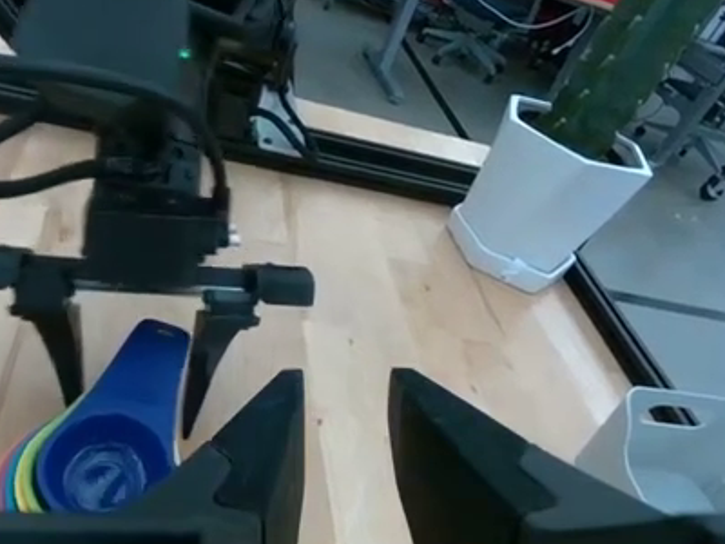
Estimate, in the real 3D scene, the distance from the dark blue cup at x=93, y=472 to the surface at x=406, y=8. (Unit: inches) Reply in plain English.
I'd say 131.5 inches.

Please compare the surface at x=290, y=274 and the surface at x=341, y=9 and say which is nearer to the camera. Reply in plain English.
The surface at x=290, y=274 is nearer the lens.

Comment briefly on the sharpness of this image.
Somewhat soft and blurry

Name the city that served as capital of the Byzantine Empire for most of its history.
Constantinople

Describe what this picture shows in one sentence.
Robot grippers are over a light wooden tabletop with a stack of colorful measuring cups, a cactus in a white pot and a white basket with a handle hole.

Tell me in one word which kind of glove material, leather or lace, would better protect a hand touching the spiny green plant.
Leather

How far away from the viewer does the dark blue cup at x=93, y=472 sit (inches)? Reply in plain English.
The depth is 9.0 inches.

I need to know: is the surface at x=325, y=109 over 50 inches from the camera?
no

